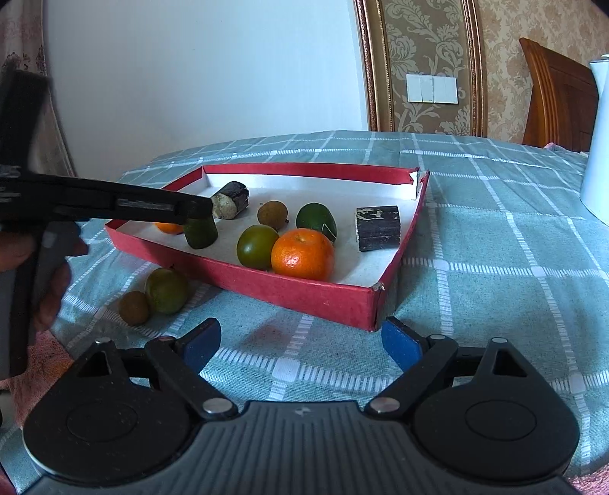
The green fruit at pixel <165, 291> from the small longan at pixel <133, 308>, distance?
Approximately 3.1 cm.
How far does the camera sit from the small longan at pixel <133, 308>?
That's 18.2 cm.
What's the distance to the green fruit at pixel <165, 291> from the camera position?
Around 18.5 cm.
